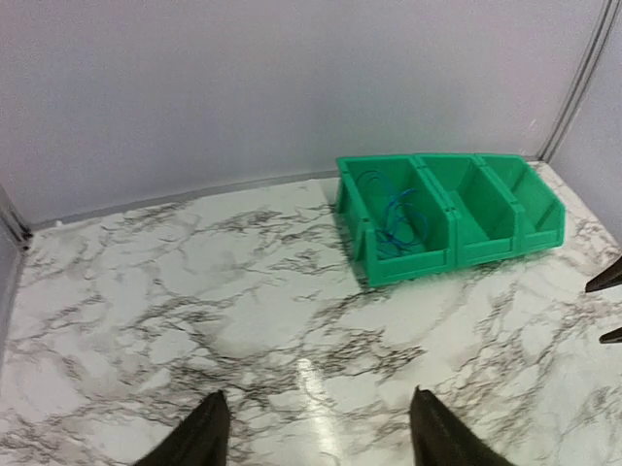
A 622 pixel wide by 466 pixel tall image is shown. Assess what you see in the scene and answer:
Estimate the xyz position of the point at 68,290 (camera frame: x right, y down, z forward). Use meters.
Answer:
(-0.345, 0.071, 0.362)

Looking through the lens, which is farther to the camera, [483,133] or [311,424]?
[483,133]

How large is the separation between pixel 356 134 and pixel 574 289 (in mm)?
454

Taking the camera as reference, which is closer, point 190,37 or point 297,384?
point 297,384

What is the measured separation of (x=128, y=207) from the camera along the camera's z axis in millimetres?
474

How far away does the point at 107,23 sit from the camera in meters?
0.287

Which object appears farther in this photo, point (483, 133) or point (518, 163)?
point (483, 133)

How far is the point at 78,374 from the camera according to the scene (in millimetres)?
293

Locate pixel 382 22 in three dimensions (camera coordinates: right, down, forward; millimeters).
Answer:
(92, -308, 390)

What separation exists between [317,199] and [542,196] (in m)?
0.390

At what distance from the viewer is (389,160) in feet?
1.513

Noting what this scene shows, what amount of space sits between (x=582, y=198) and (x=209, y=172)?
83.3cm

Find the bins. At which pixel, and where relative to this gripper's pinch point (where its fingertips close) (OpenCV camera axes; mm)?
(544,228), offset (393, -72, 382)

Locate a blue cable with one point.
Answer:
[394, 209]

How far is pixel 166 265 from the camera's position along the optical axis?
407mm

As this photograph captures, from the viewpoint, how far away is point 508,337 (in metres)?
0.365

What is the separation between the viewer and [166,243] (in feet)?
1.414

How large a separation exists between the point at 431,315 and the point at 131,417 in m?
0.369

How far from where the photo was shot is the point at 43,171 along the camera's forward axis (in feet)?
1.284
